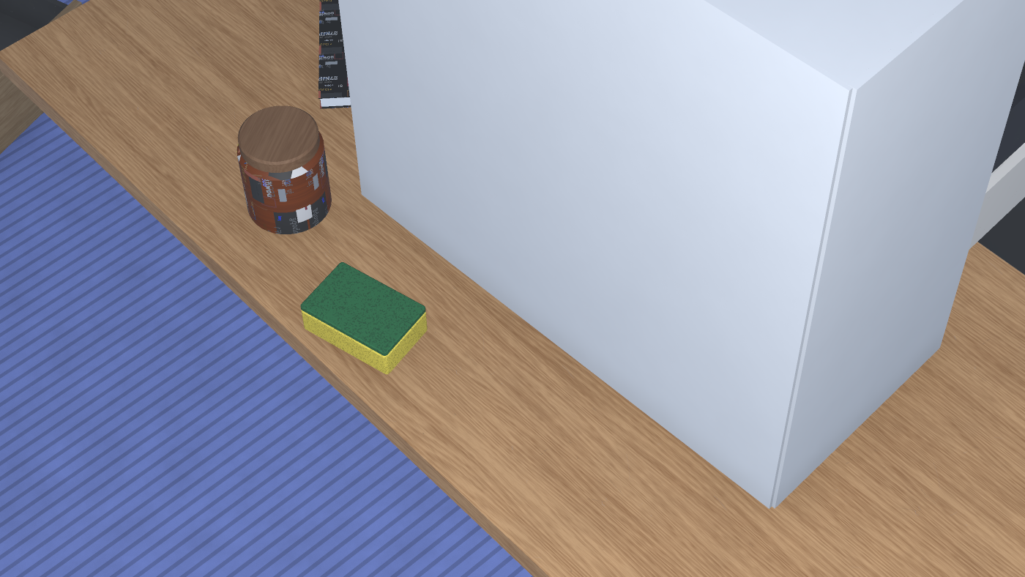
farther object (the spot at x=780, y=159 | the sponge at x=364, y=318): sponge at x=364, y=318
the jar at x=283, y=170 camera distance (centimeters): 165
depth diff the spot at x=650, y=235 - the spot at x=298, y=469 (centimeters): -92
